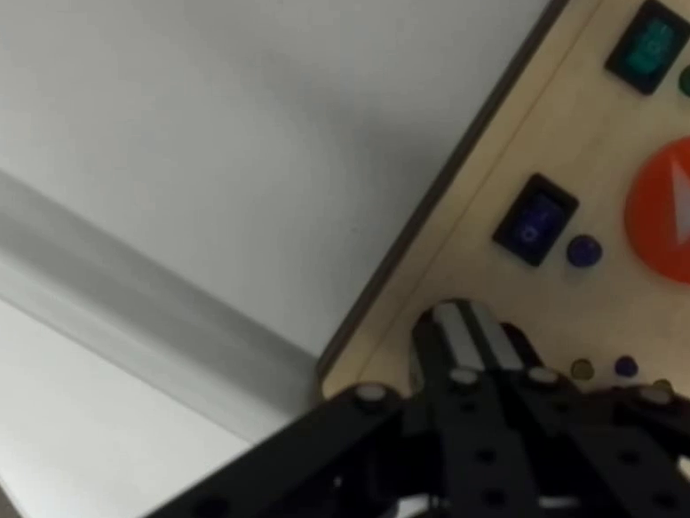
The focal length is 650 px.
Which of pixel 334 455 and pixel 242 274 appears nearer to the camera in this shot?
pixel 334 455

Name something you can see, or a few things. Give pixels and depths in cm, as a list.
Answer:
- blue rocker switch (535, 219): 17.1 cm

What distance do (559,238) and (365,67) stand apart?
77 millimetres

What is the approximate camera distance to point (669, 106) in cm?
17.3

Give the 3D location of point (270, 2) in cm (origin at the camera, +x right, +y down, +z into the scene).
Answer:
(-2.2, -7.6, 19.5)

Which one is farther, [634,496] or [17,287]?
[17,287]

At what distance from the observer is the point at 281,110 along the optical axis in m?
0.197

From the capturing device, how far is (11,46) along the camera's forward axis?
0.632 feet

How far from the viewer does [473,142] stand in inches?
7.00

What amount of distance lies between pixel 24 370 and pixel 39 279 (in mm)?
43

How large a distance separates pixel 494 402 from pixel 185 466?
124 millimetres

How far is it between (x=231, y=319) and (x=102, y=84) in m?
0.080

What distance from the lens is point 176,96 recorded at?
0.196 m

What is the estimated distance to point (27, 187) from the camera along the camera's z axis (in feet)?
0.644

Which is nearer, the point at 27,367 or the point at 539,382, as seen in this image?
the point at 539,382

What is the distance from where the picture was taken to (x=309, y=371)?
199mm

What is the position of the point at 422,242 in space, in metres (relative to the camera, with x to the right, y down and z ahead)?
(0.020, -0.004, 0.173)

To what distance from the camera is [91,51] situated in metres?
0.194
